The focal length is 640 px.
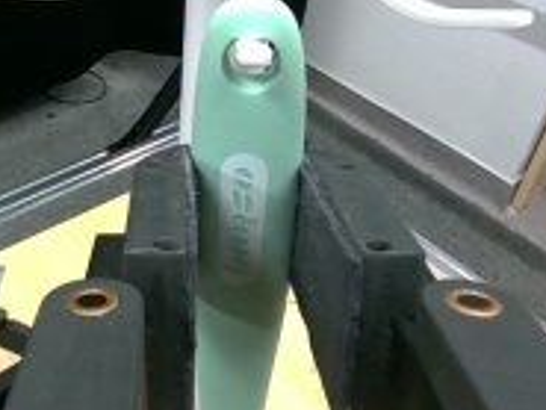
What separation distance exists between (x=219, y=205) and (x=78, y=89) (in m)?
1.802

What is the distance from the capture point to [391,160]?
175.4 centimetres

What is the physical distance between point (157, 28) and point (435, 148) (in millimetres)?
814

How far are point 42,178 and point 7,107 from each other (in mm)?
349

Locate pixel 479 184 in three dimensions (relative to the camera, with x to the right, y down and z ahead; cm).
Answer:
(50.7, -5.5, 167.9)

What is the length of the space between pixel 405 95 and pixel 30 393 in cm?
172.4

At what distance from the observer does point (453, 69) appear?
1584 millimetres

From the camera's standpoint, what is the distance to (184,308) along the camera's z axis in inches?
3.06

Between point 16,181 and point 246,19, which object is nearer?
point 246,19

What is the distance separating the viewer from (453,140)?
168.0 centimetres

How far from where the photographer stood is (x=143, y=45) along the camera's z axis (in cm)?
174.6

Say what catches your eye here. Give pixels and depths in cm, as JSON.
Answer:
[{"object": "green handle", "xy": [243, 205], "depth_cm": 10.1}]

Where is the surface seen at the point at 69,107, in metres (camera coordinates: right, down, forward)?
(-0.567, -0.270, 1.719)

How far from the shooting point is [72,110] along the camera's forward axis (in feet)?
5.622

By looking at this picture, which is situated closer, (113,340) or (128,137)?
(113,340)

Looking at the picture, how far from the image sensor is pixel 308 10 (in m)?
1.795

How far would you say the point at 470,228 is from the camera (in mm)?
1601

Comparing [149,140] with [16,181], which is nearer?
[16,181]
